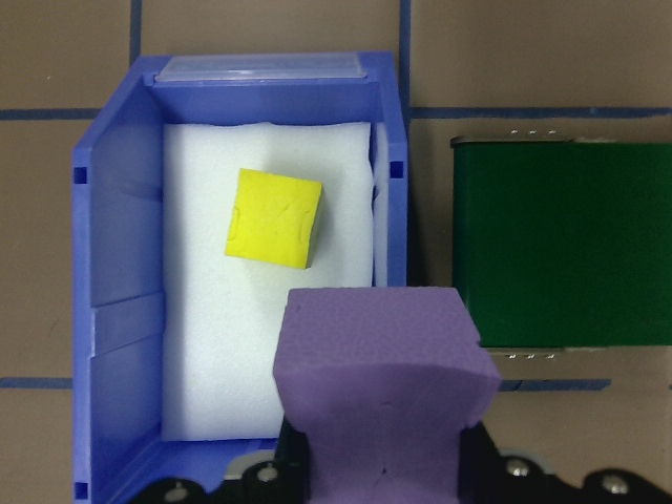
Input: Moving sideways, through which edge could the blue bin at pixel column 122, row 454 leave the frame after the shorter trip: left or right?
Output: left
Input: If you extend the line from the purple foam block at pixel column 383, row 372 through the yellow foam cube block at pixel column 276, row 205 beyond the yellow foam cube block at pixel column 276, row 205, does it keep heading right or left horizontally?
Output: left
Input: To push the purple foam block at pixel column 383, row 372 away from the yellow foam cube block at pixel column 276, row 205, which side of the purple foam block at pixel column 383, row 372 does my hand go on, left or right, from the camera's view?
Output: left
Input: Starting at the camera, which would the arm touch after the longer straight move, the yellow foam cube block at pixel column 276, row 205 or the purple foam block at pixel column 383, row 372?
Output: the yellow foam cube block
